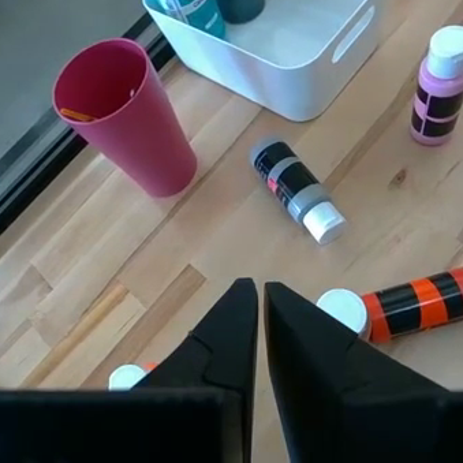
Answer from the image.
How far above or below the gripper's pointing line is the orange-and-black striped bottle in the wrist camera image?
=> down 8.9 cm
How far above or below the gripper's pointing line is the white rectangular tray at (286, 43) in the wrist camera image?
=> up 7.3 cm
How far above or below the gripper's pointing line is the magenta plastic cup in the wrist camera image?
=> up 2.0 cm
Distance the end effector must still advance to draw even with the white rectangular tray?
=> approximately 38.4 cm
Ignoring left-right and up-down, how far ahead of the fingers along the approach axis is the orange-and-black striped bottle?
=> approximately 15.3 cm
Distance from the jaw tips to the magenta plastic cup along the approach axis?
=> approximately 21.4 cm
